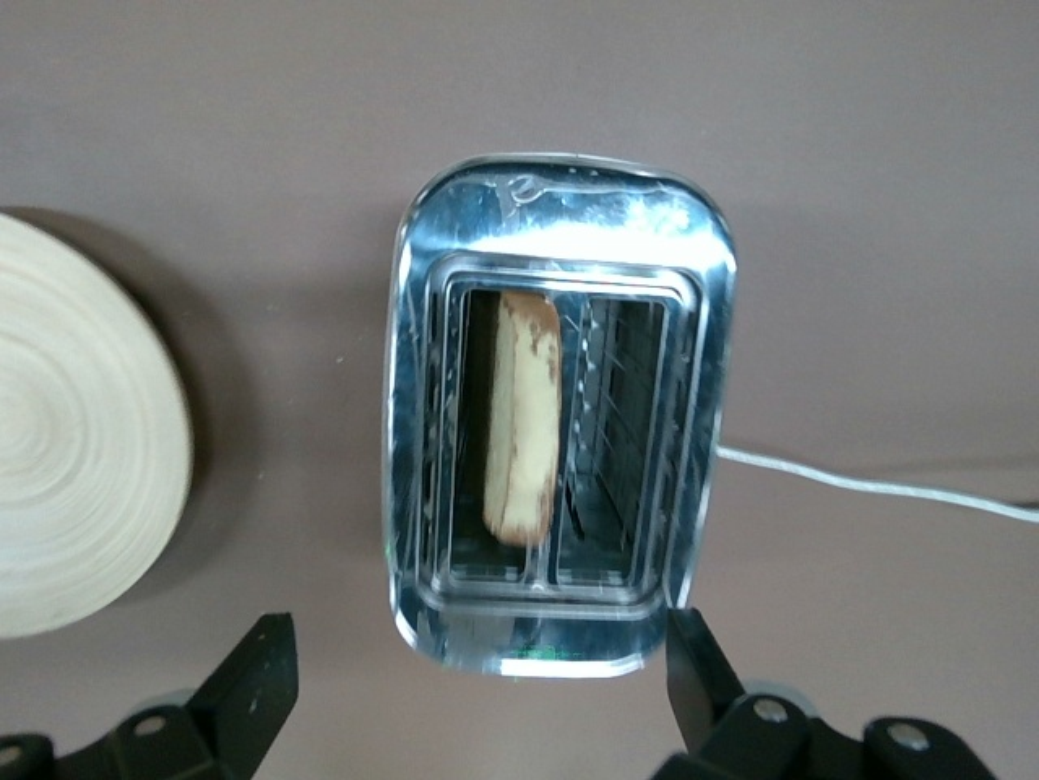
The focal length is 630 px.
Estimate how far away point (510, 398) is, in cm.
25.1
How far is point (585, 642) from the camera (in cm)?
31.2
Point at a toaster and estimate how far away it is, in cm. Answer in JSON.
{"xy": [614, 242], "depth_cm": 26.7}
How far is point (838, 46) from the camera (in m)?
0.42
